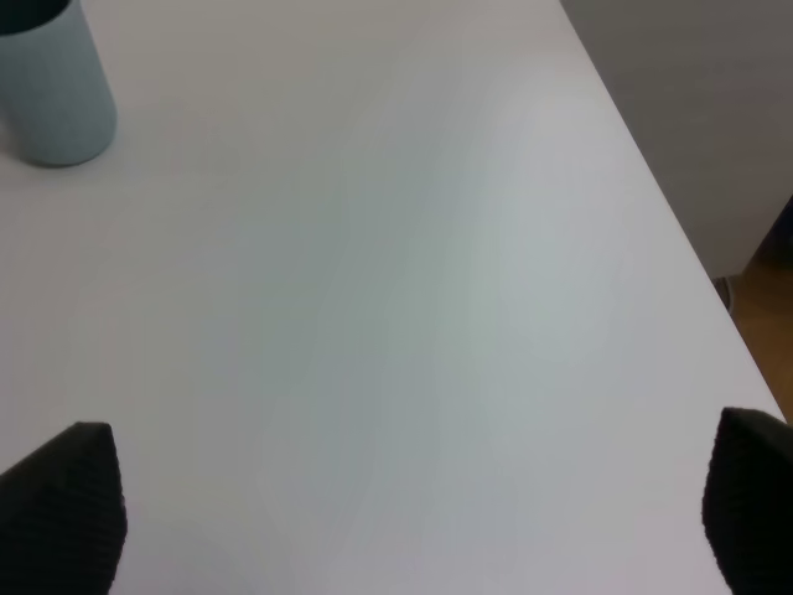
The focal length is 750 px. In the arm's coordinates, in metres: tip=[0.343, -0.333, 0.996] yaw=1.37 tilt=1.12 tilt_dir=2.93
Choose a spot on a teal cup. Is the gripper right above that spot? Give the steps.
Teal cup: pixel (52, 81)
Where the gripper would land: below the image
Error right in the image ~ -0.177 m
Error up in the image ~ 0.310 m
Image right, in the arm's axes = (cos(yaw), sin(yaw)) = (cos(1.37), sin(1.37)) = (0.199, 0.980)
Image up, in the arm's axes = (-sin(yaw), cos(yaw)) = (-0.980, 0.199)
Move = error right * image right + error up * image up = -0.177 * (0.199, 0.980) + 0.310 * (-0.980, 0.199) = (-0.339, -0.112) m
Target = tip + move = (0.343, -0.333) + (-0.339, -0.112) = (0.004, -0.445) m
Length of the move = sqrt((-0.339)**2 + (-0.112)**2) = 0.357 m
Lined up (within 0.02 m)? 0.357 >= 0.02, so no
